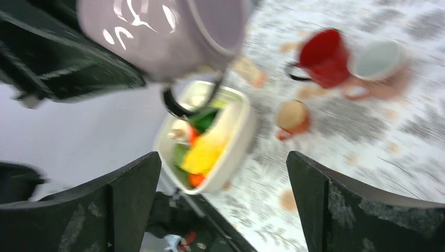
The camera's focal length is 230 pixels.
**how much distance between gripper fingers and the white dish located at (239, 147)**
14.5 inches.

